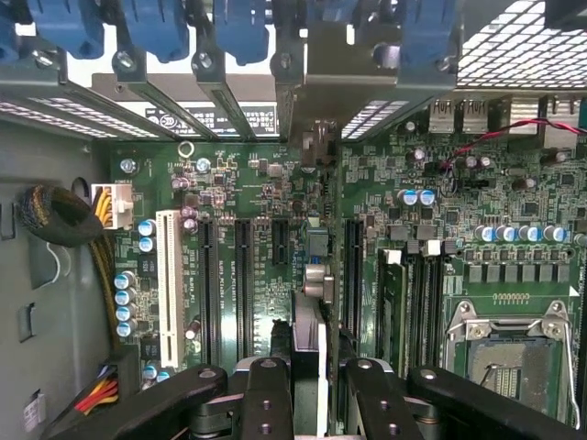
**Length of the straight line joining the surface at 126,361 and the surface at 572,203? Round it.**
27 centimeters

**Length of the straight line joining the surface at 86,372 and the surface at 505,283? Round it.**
24 centimeters

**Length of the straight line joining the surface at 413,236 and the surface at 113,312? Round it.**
18 centimeters

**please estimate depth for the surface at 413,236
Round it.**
21 centimeters

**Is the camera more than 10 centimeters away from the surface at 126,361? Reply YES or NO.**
YES

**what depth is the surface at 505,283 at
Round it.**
21 centimeters

